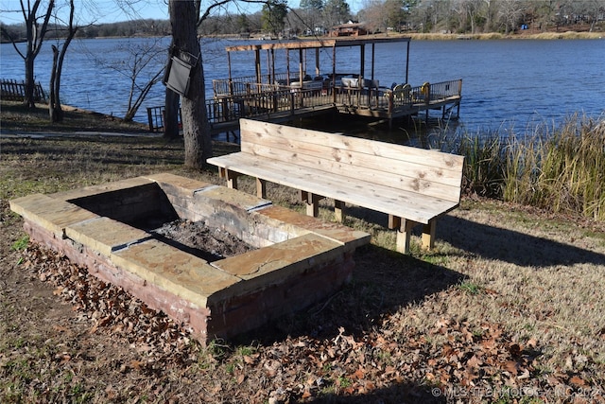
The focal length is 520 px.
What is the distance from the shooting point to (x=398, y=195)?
5246mm

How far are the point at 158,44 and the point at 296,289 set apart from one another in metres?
19.7

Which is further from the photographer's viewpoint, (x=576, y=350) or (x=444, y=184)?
(x=444, y=184)

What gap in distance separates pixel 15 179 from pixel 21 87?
63.4ft

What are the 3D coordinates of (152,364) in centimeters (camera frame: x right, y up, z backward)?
(-91, -99, -318)

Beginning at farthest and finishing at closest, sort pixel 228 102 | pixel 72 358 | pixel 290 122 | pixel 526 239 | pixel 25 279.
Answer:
pixel 290 122 → pixel 228 102 → pixel 526 239 → pixel 25 279 → pixel 72 358

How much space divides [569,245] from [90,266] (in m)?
5.39

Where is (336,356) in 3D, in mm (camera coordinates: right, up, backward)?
(212, -972, -3303)

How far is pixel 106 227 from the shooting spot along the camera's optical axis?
14.3ft

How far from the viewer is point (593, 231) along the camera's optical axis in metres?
7.33

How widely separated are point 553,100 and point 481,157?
71.3ft

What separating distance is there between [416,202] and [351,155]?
1200 mm

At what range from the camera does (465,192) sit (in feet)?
29.9

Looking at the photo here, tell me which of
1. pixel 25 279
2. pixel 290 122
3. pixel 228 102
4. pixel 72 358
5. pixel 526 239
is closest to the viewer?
pixel 72 358

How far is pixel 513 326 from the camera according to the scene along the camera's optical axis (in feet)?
12.1

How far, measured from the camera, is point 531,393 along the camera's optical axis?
115 inches

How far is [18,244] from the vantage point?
16.9ft

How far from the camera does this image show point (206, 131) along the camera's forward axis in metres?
8.72

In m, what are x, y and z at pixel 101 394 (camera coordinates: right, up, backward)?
(-1.12, -1.07, -2.91)

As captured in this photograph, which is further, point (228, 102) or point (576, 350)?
point (228, 102)

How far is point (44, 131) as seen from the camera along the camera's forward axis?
43.8ft

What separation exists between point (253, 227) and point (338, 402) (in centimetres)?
220

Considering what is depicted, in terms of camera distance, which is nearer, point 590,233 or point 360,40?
point 590,233
